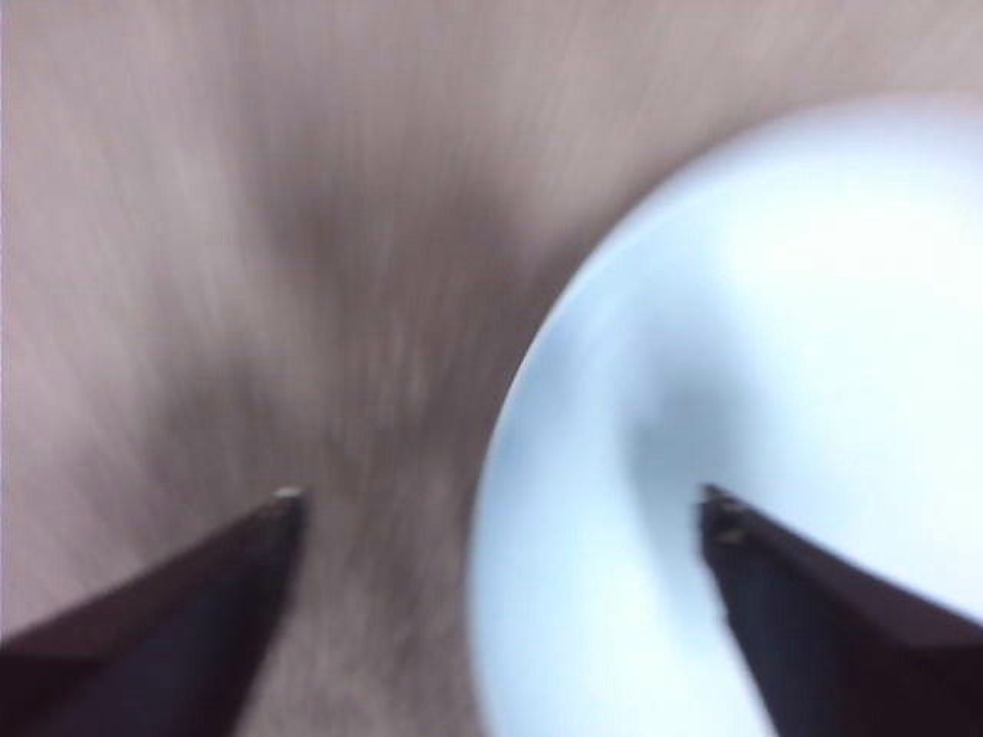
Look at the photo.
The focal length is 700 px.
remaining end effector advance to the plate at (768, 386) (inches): 2.3
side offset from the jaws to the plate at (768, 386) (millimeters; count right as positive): 71
